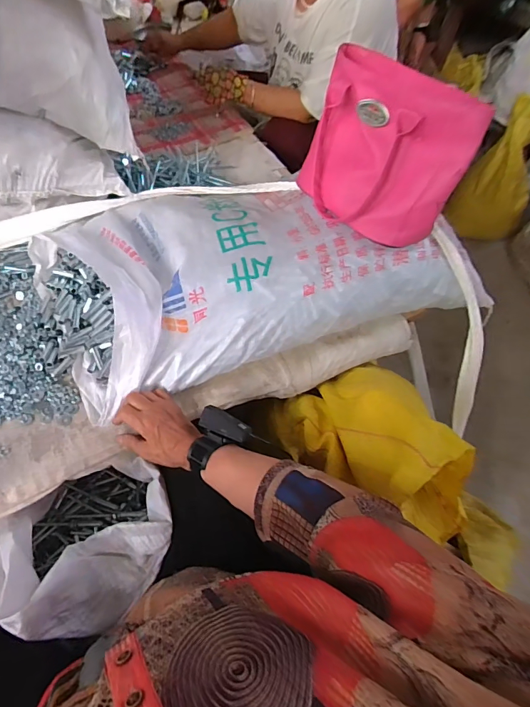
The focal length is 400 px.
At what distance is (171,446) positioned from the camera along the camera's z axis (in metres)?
0.55

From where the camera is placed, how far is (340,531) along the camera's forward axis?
371 millimetres

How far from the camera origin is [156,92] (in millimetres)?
1255

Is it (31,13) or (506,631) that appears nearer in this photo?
(506,631)

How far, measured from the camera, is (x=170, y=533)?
586 mm

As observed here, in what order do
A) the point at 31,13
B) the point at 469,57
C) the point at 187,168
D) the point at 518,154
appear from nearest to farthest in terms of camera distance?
1. the point at 31,13
2. the point at 187,168
3. the point at 518,154
4. the point at 469,57

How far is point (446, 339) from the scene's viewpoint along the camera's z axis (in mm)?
1258

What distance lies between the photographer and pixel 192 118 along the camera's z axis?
3.851 feet

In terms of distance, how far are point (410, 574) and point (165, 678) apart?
187 millimetres

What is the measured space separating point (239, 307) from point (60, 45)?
18.46 inches

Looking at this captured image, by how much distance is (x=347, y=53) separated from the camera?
0.63 metres

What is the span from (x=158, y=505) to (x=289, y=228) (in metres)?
0.49

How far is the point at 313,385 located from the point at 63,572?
48.1 centimetres

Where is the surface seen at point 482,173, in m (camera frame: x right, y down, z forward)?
(0.741, -0.614, 1.477)

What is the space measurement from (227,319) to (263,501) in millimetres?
273

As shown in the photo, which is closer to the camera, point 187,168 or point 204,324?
point 204,324

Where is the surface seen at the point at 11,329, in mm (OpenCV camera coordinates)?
(-451, -42, 679)

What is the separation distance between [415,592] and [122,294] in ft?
1.58

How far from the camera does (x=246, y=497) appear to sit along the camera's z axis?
0.49 metres

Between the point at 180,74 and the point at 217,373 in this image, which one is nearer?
the point at 217,373

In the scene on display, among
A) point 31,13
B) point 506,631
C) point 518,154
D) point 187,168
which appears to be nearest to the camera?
point 506,631

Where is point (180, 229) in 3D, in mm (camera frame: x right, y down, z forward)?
(-148, -214, 697)

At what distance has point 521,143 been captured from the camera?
4.101 ft
